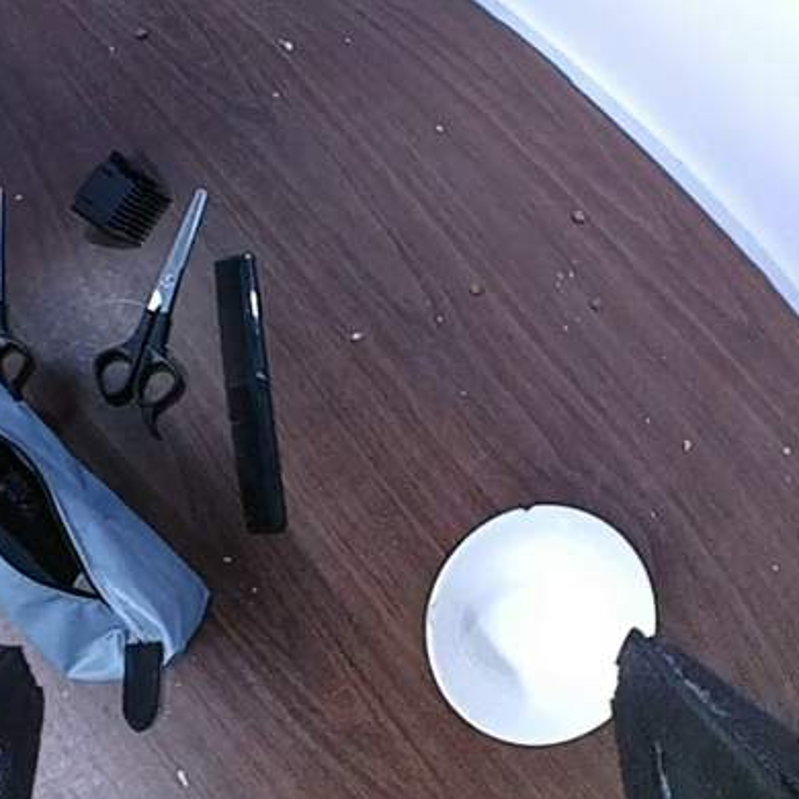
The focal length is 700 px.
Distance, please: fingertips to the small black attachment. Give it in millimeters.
397mm
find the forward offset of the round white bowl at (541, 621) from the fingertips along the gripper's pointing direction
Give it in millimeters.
184mm
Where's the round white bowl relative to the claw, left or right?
right
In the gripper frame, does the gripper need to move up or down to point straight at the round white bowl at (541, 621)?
down
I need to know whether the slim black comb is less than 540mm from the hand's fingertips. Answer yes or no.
yes
